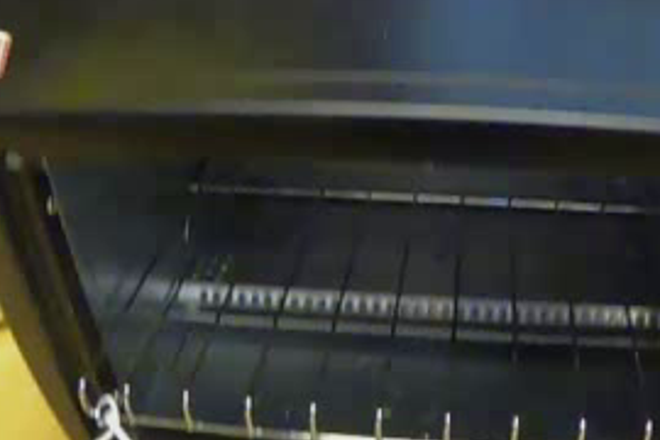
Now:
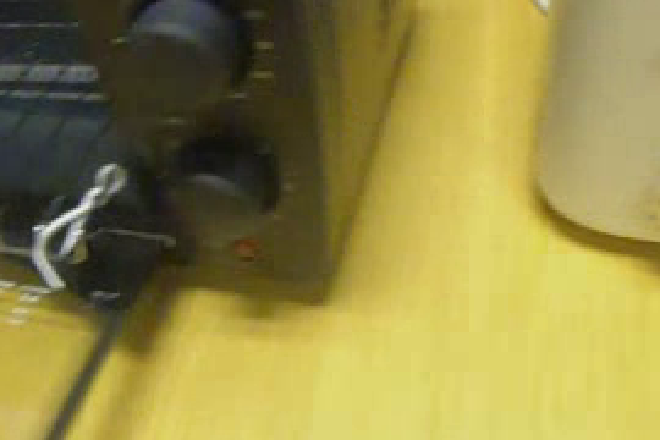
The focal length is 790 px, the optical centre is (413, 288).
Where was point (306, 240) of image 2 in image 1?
out of view
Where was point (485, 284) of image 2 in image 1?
out of view
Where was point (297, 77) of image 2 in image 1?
out of view
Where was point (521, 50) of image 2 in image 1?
out of view
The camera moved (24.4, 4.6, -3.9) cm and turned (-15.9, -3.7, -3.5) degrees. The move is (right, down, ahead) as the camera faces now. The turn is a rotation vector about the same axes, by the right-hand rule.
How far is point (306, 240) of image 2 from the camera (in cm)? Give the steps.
In image 1: out of view, so can't triangulate
Depth by eye: about 29.3 cm
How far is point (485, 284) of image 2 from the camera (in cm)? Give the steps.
In image 1: out of view, so can't triangulate
Depth by eye: about 34.0 cm
